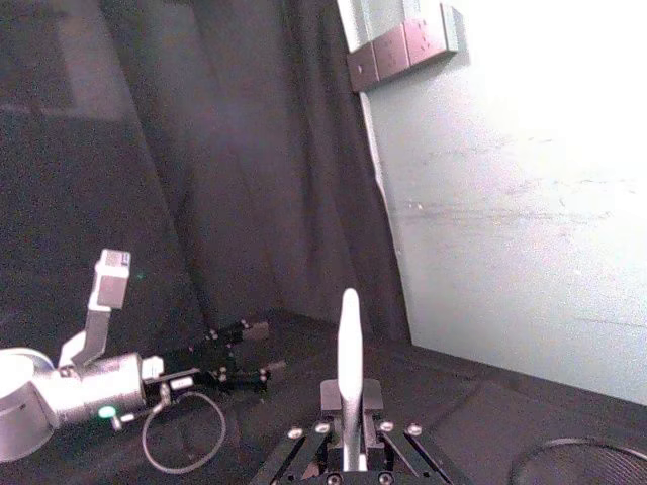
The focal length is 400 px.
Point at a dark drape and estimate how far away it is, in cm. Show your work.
Location: (248, 108)
Endpoints: (164, 190), (366, 144)
Size in the image = √((366 − 164)² + (190 − 144)²) = 207 px
Physical size ≈ 47.7 cm
Depth = focal length × physical size ÷ size in the image = 400 × 47.7 ÷ 207 = 92.2 cm
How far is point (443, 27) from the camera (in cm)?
73.7
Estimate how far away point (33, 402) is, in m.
0.379
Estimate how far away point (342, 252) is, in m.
1.015
